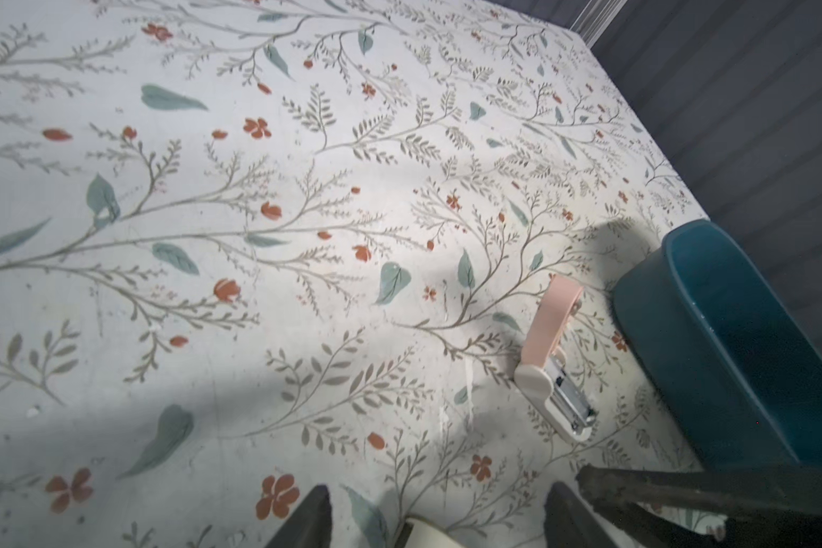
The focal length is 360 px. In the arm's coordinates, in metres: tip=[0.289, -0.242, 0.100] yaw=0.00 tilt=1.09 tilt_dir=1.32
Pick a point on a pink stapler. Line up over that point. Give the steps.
Pink stapler: at (545, 384)
Where the gripper would land: (349, 522)
Error right in the image ≈ 0.108 m
Error up in the image ≈ 0.069 m
Image right, in the arm's axes = (cos(yaw), sin(yaw)) = (cos(0.00), sin(0.00)) = (1.000, 0.000)
Image up, in the arm's axes = (-sin(yaw), cos(yaw)) = (0.000, 1.000)
Move = error right * image right + error up * image up = 0.108 * (1.000, 0.000) + 0.069 * (0.000, 1.000) = (0.108, 0.069) m
Target = tip + move = (0.289, -0.242) + (0.108, 0.069) = (0.397, -0.173) m
Distance to move = sqrt(0.108^2 + 0.069^2) = 0.128 m
Lined up to begin with (within 0.02 m)? 0.128 >= 0.02, so no
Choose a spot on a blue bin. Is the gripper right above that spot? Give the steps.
Blue bin: at (754, 346)
Where the gripper would land: (349, 522)
Error right in the image ≈ 0.395 m
Error up in the image ≈ 0.148 m
Image right, in the arm's axes = (cos(yaw), sin(yaw)) = (cos(0.00), sin(0.00)) = (1.000, 0.000)
Image up, in the arm's axes = (-sin(yaw), cos(yaw)) = (0.000, 1.000)
Move = error right * image right + error up * image up = 0.395 * (1.000, 0.000) + 0.148 * (0.000, 1.000) = (0.395, 0.148) m
Target = tip + move = (0.289, -0.242) + (0.395, 0.148) = (0.684, -0.094) m
Distance to move = sqrt(0.395^2 + 0.148^2) = 0.422 m
Lined up (within 0.02 m)? 0.422 >= 0.02, so no
